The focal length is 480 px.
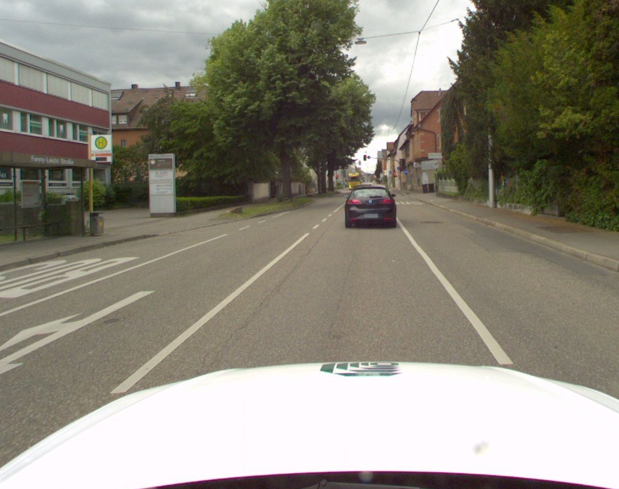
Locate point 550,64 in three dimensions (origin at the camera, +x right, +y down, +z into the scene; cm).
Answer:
(563, -410, 1023)

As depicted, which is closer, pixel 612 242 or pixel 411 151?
pixel 612 242

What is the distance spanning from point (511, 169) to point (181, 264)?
16.1m

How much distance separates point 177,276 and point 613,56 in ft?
33.0

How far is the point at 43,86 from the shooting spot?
33459mm

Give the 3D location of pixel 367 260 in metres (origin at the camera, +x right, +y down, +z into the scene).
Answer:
(1.17, 0.28, 9.35)

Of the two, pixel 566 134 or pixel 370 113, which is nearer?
pixel 566 134

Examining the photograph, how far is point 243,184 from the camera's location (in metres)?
40.9

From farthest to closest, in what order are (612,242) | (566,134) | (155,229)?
(155,229)
(566,134)
(612,242)

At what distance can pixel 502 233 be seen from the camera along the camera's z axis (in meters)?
13.4

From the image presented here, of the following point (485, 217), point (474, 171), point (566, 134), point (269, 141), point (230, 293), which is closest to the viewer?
point (230, 293)

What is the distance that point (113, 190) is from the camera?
4176cm

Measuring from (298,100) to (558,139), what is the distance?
20430 mm

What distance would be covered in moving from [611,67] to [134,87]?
58261 mm

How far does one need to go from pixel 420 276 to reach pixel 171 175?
19.6 metres

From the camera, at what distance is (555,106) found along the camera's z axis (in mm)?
10416

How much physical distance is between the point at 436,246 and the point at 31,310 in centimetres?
801

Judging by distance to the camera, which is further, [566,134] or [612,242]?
[566,134]

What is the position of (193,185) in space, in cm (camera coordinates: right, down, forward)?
(-896, -472, 3857)

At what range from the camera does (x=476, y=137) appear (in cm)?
2337

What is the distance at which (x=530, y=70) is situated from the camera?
10.9 meters

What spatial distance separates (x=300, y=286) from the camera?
24.2ft

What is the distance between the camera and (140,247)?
49.0ft
